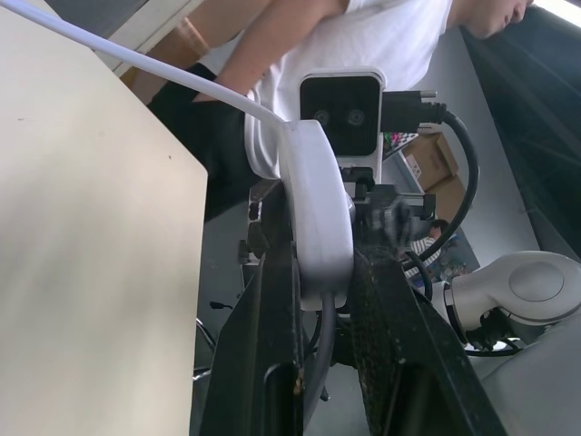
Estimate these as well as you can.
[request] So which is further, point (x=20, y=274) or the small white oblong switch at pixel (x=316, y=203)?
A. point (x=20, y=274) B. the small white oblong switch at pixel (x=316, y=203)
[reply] A. point (x=20, y=274)
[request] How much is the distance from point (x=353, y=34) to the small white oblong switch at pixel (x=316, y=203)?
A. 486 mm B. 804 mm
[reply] B. 804 mm
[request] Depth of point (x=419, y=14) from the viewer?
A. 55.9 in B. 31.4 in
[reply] B. 31.4 in
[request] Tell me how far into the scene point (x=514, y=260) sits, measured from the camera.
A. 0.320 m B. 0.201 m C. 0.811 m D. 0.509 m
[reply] A. 0.320 m
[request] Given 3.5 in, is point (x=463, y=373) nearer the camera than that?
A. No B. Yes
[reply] B. Yes
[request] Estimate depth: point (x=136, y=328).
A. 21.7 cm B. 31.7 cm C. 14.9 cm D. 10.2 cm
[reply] B. 31.7 cm
